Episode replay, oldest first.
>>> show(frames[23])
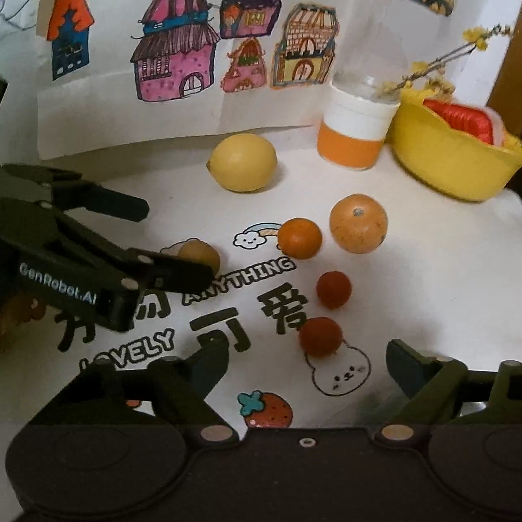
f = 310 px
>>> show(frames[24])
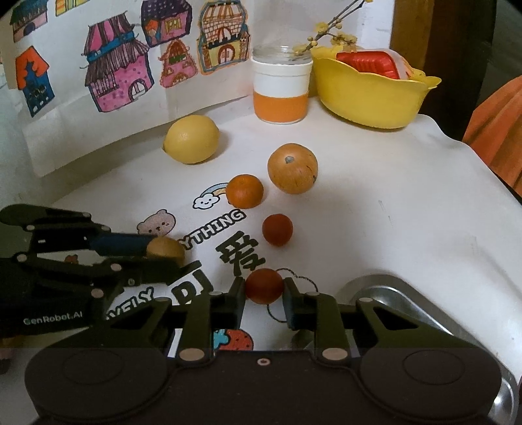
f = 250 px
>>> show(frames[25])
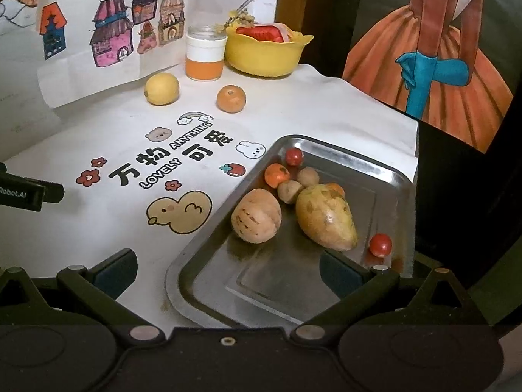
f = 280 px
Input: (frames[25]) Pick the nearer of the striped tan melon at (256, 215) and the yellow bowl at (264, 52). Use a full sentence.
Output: The nearer to the camera, of the striped tan melon at (256, 215) and the yellow bowl at (264, 52), is the striped tan melon.
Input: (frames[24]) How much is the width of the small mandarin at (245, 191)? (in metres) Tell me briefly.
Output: The small mandarin at (245, 191) is approximately 0.034 m in width.
